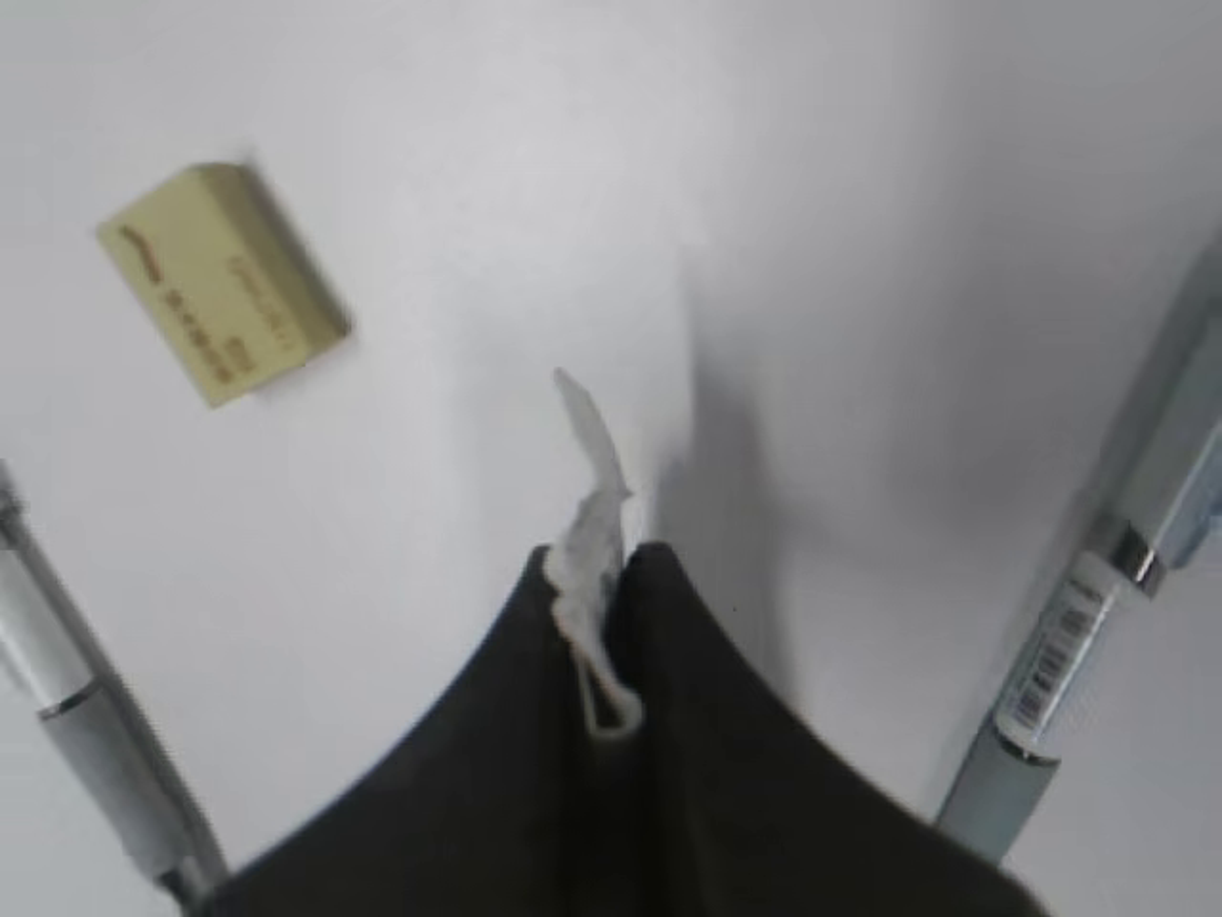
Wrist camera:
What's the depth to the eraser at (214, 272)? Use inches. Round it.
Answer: 5 in.
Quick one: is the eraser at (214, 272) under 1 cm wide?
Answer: No.
